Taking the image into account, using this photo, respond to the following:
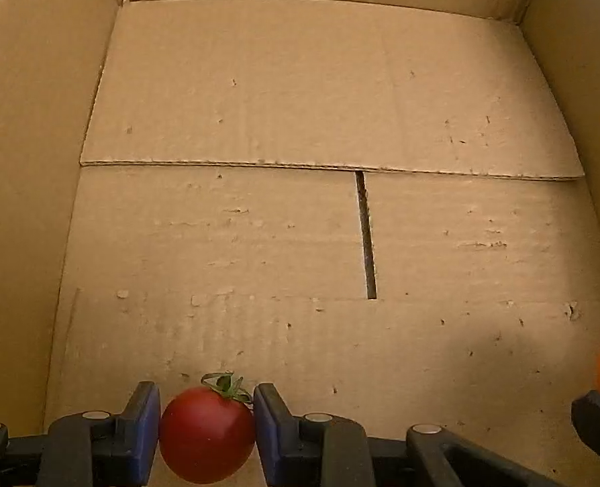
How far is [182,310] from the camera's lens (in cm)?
19.7

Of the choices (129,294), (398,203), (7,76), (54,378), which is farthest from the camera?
(398,203)

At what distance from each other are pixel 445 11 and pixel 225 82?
0.510 feet

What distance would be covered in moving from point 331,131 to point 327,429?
0.170m

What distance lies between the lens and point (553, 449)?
18.0cm

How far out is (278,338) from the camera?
0.197 m

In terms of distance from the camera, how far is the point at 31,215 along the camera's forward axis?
0.559 feet

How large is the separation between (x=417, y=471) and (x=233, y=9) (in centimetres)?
27.0

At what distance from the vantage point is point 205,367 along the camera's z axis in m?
0.188

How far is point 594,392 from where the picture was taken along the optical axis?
0.400 ft

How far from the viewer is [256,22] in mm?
271

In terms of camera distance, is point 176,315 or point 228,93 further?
point 228,93

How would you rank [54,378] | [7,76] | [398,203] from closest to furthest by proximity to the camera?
[7,76], [54,378], [398,203]

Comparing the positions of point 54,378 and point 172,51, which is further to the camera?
point 172,51

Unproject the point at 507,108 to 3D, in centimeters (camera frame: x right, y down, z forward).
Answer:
(11.9, -7.6, 25.8)

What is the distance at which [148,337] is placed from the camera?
19.1 cm

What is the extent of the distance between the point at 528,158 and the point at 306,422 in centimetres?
20.0

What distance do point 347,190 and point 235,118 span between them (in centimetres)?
6.5

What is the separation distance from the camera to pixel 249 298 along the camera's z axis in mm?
203

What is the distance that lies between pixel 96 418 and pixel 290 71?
0.210 meters

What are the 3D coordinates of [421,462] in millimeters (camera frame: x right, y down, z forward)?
(24, 40, 85)

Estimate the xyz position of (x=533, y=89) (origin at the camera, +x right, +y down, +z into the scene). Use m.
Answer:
(0.142, -0.091, 0.266)
